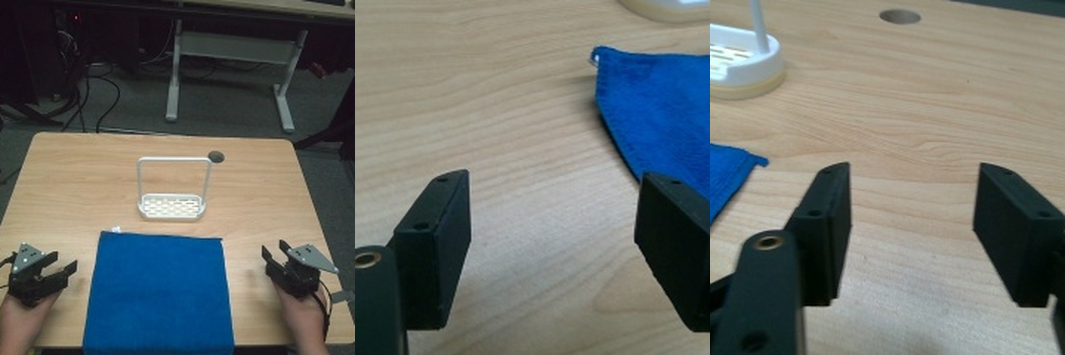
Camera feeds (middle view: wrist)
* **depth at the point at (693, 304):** 7.6 centimeters
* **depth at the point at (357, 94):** 16.5 centimeters
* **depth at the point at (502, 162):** 15.5 centimeters
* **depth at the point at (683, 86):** 20.1 centimeters
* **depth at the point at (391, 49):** 19.0 centimeters
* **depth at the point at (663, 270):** 8.7 centimeters
